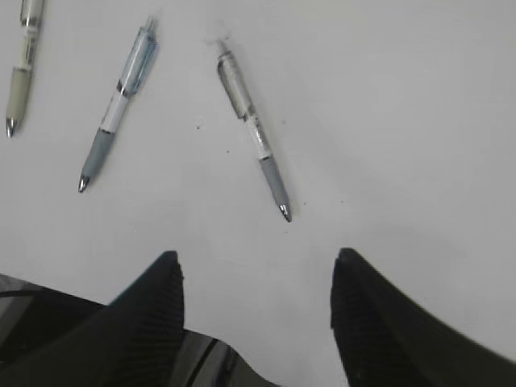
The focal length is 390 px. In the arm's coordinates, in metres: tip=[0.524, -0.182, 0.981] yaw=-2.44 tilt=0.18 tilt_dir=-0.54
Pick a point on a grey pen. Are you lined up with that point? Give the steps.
Grey pen: at (228, 70)
Where the gripper would land: (265, 148)
Gap right in the image ≈ -0.028 m
Gap up in the image ≈ 0.058 m
Image right, in the arm's axes = (cos(yaw), sin(yaw)) = (cos(-2.44), sin(-2.44)) = (-0.764, -0.645)
Image up, in the arm's axes = (-sin(yaw), cos(yaw)) = (0.645, -0.764)
Move = gap right × image right + gap up × image up = -0.028 × (-0.764, -0.645) + 0.058 × (0.645, -0.764) = (0.059, -0.026) m
Goal = tip + move = (0.524, -0.182) + (0.059, -0.026) = (0.583, -0.208) m
Distance to move = √(0.059² + (-0.026)²) = 0.064 m
Lined up (within 0.02 m)? 0.064 ≥ 0.02, so no
